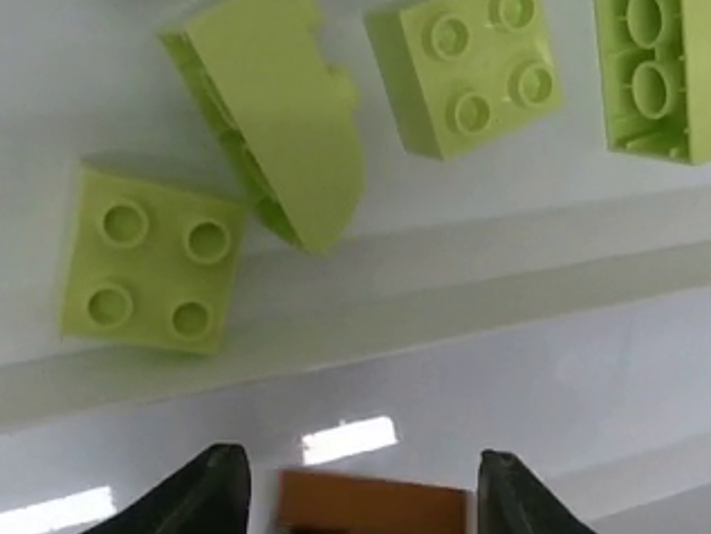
[INFO] estimated depth of the spot at (353, 28): 19.6 centimetres.
[INFO] estimated depth of the spot at (687, 189): 23.9 centimetres.
[INFO] estimated depth of the spot at (499, 272): 22.3 centimetres.
[INFO] estimated depth of the spot at (680, 120): 20.5 centimetres.
